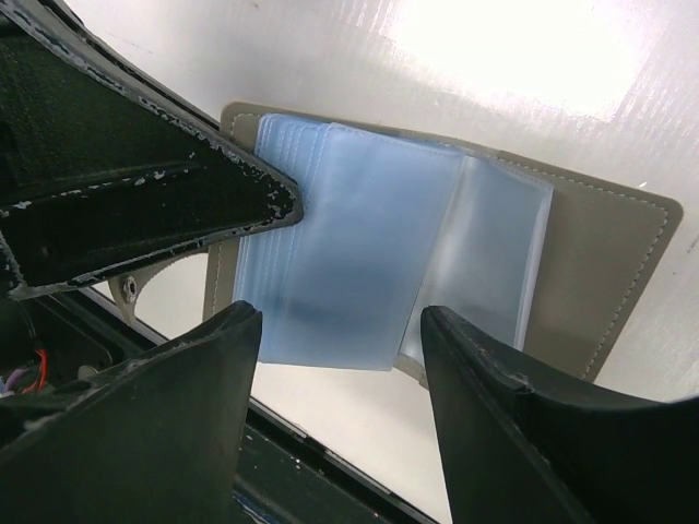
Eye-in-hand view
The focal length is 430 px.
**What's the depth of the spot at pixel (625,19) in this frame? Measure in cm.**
15.4 cm

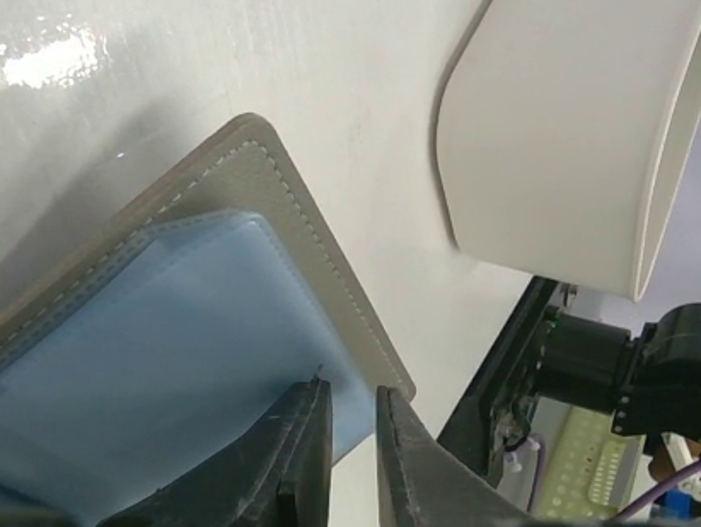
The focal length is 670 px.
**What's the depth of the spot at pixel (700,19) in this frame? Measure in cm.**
22.4 cm

